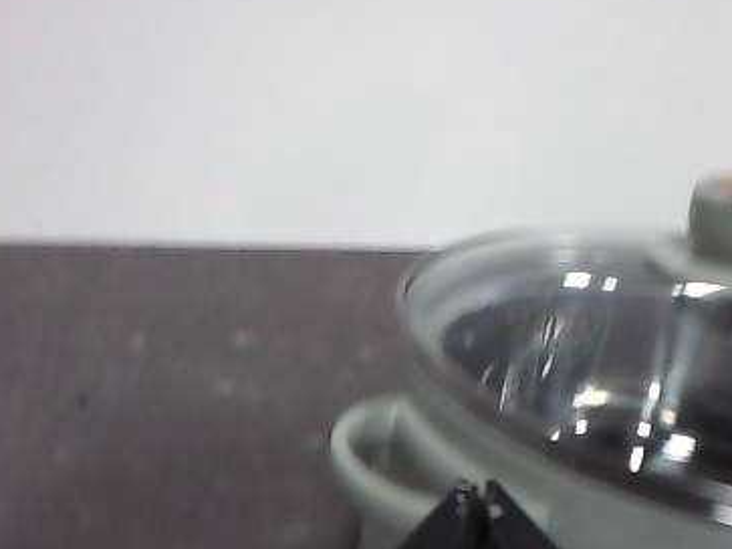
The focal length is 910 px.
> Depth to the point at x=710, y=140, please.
878 mm
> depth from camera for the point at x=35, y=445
475 mm
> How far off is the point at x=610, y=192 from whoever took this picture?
874 mm
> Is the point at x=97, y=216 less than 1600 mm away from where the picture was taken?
Yes
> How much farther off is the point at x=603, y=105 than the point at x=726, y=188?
550 mm
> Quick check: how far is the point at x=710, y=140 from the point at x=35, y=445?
679 mm
